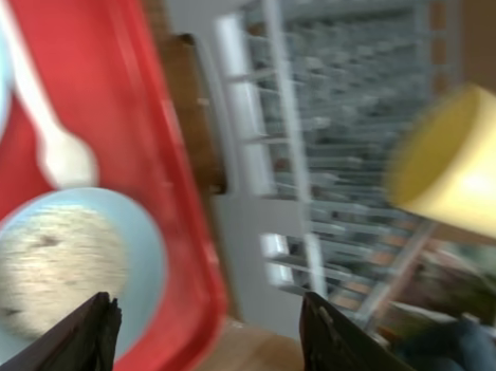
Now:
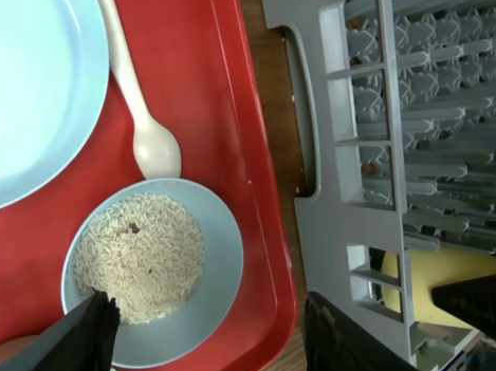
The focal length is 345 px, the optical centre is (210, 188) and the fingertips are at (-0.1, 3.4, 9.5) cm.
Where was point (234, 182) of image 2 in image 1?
[152, 185]
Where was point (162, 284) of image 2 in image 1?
[85, 295]
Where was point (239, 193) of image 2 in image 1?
[158, 196]
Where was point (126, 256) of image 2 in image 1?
[43, 270]
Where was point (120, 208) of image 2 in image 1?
[31, 223]
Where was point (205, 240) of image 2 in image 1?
[126, 245]
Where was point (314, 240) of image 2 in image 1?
[233, 233]
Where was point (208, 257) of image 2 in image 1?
[131, 261]
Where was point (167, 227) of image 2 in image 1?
[86, 237]
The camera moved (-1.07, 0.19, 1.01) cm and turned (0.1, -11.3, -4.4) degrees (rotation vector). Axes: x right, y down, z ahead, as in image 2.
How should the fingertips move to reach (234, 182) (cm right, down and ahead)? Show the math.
In image 1: (152, 185)
Lens distortion: small
Corrected for the turn = (152, 185) rotated by (-0.1, 11.3, 4.4) degrees = (221, 184)
Disparity in x = 221 − 234 = -13 px
Pixels from centre = 221 − 210 = 11 px
Depth = (focal length × move right − pixels from centre × move ahead) ÷ disparity = (345 × (-1.07) − 11 × 1.01) ÷ (-13) = (-369.15 − 11.11) ÷ (-13) = -380.26 ÷ (-13) = 29.3 cm
Right of the camera = (x − centre x) × depth ÷ focal length = (234 − 210) × 29.3 ÷ 345 = 2.0 cm
Down from the camera = (y − centre y) × depth ÷ focal length = (182 − 188) × 29.3 ÷ 345 = -0.5 cm
From the fingertips = (right, down, depth) − fingertips = (2.0, -0.5, 29.3) − (-0.1, 3.4, 9.5) = (2.1, -3.9, 19.8) cm
Between the fingers? no
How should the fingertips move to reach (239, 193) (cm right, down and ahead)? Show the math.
In image 1: (158, 196)
Lens distortion: small
Corrected for the turn = (158, 196) rotated by (-0.1, 11.3, 4.4) degrees = (226, 195)
Disparity in x = 226 − 239 = -13 px
Pixels from centre = 226 − 210 = 16 px
Depth = (focal length × move right − pixels from centre × move ahead) ÷ disparity = (345 × (-1.07) − 16 × 1.01) ÷ (-13) = (-369.15 − 16.16) ÷ (-13) = -385.31 ÷ (-13) = 29.6 cm
Right of the camera = (x − centre x) × depth ÷ focal length = (239 − 210) × 29.6 ÷ 345 = 2.5 cm
Down from the camera = (y − centre y) × depth ÷ focal length = (193 − 188) × 29.6 ÷ 345 = 0.4 cm
From the fingertips = (right, down, depth) − fingertips = (2.5, 0.4, 29.6) − (-0.1, 3.4, 9.5) = (2.6, -3.0, 20.1) cm
Between the fingers? no
